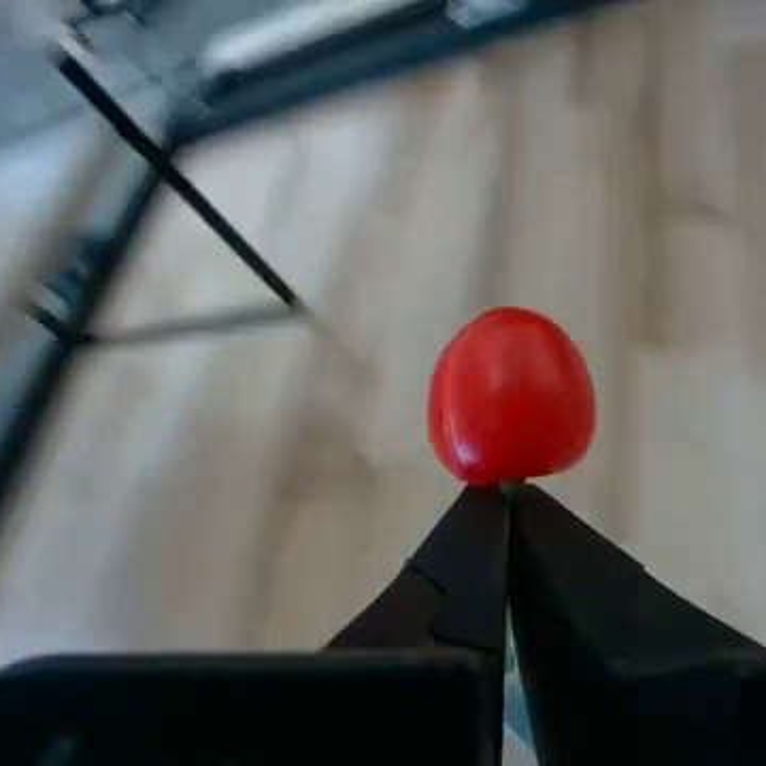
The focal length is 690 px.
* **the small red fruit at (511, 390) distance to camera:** 99 millimetres.
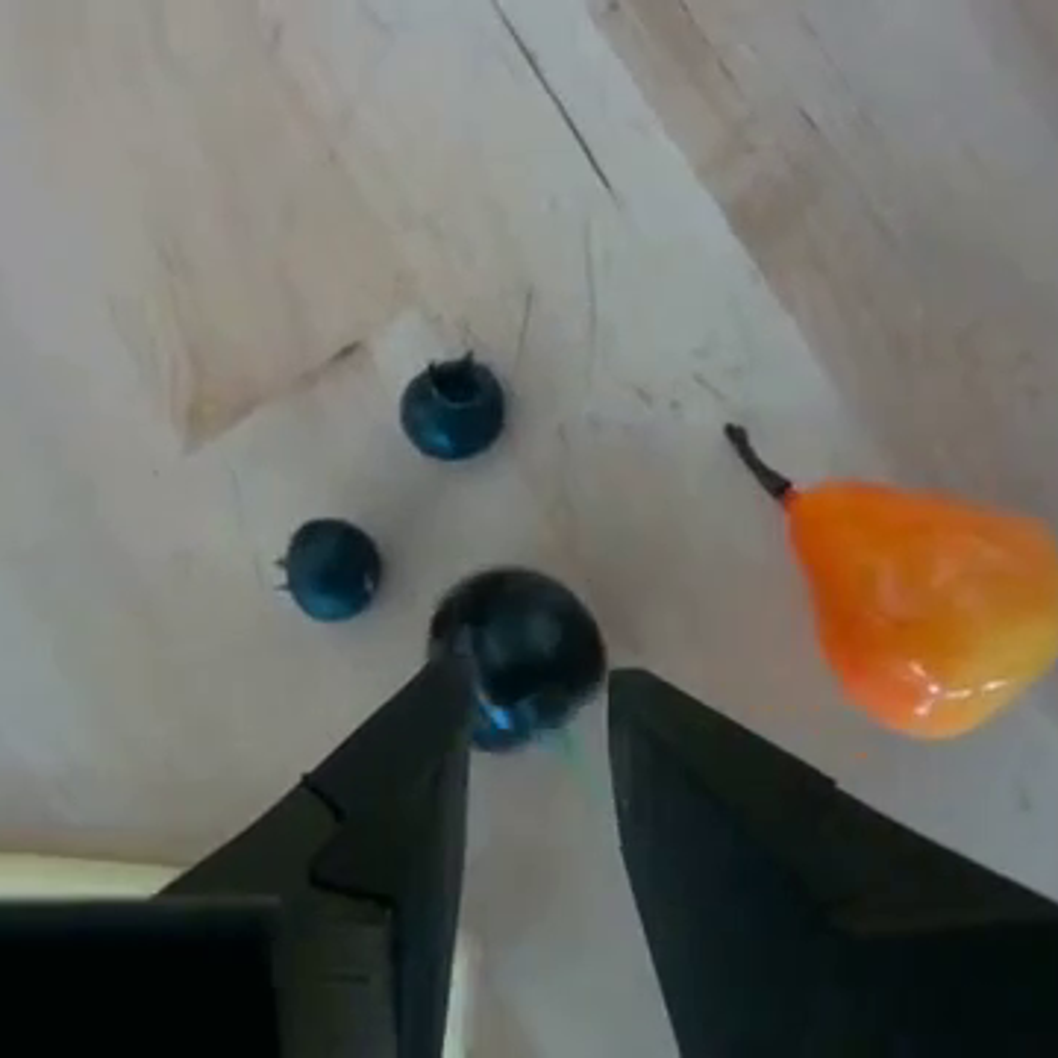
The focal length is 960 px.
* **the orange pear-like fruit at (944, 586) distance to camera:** 112 millimetres.
